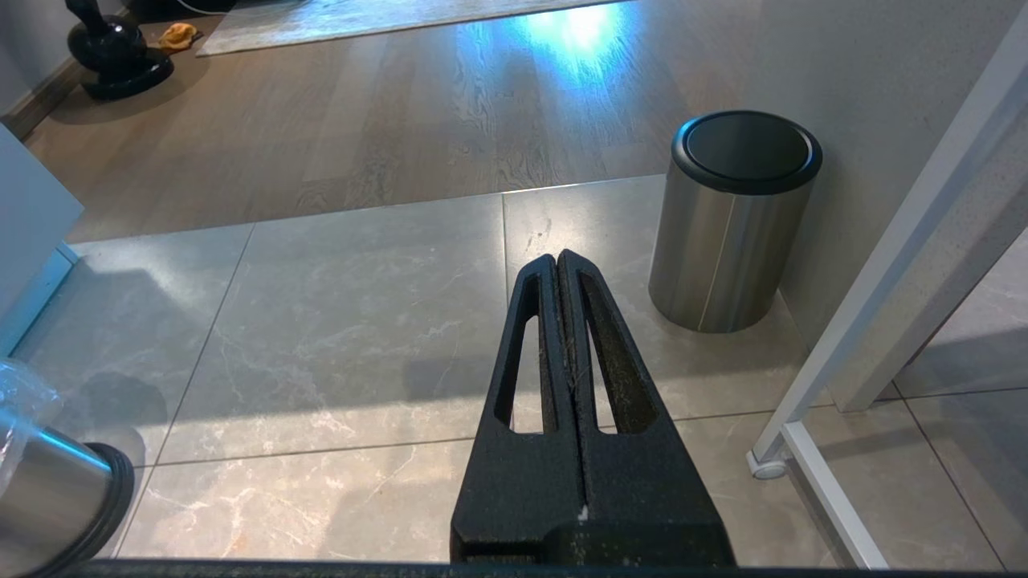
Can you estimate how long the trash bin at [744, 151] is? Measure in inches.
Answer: 13.7 inches.
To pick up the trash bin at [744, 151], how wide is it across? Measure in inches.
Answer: 7.5 inches.
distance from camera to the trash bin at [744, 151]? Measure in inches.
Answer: 27.8 inches.
